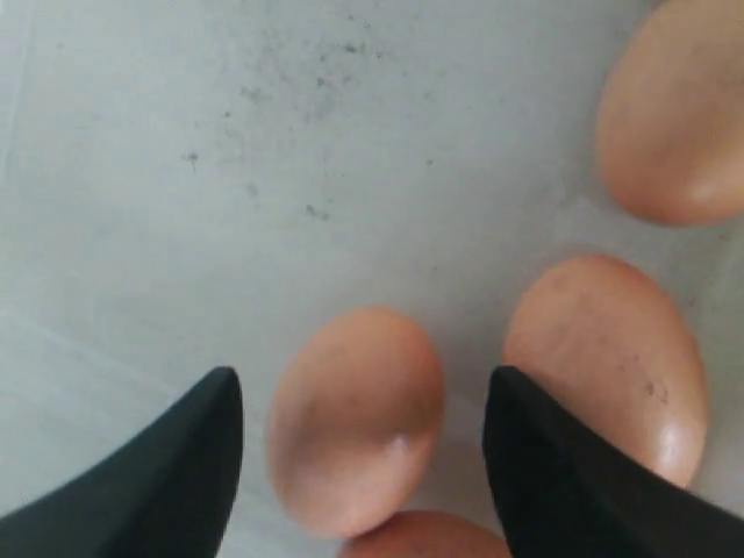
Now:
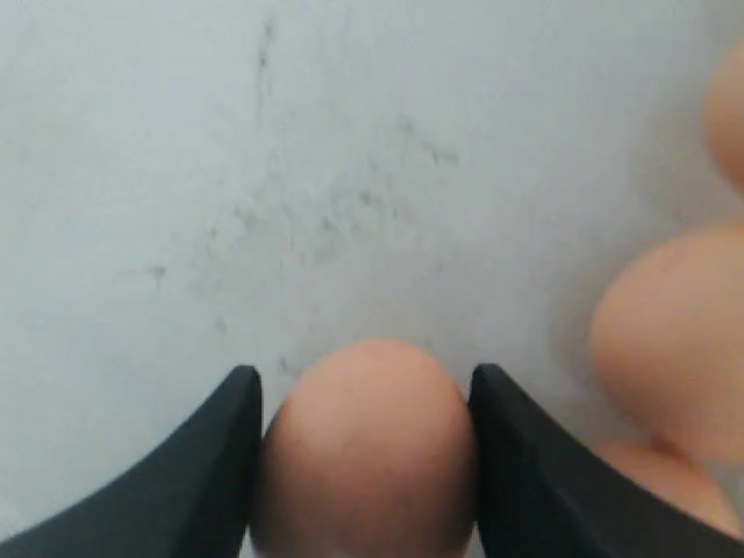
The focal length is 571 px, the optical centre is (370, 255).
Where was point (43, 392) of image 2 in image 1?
[174, 301]
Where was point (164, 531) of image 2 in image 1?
on the gripper
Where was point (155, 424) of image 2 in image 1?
[269, 304]
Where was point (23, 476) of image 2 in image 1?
[179, 371]
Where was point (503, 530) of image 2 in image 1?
on the gripper
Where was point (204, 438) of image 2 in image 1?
on the gripper
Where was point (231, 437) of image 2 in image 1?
on the gripper
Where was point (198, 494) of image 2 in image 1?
on the gripper
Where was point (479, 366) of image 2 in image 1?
on the gripper
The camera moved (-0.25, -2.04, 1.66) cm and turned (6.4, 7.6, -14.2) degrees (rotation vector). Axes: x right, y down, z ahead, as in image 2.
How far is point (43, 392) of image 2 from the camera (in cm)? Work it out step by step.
In image 1: (174, 301)
Lens distortion: small
Without the rotation = (174, 301) rotated by (-6.4, -7.6, 14.2) degrees = (69, 307)
Disparity in y = 307 - 392 = -85 px
Pixels from centre = 307 - 255 = 52 px
Depth = (focal length * move down - pixels from centre * move ahead) / disparity = (571 * (-2.04) - 52 * 1.66) / (-85) = (-1164.84 - 86.32) / (-85) = -1251.16 / (-85) = 14.7 cm
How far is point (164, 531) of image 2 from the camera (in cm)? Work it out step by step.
In image 1: it moves with the camera, so can't triangulate
Estimated depth ≈ 6.5 cm
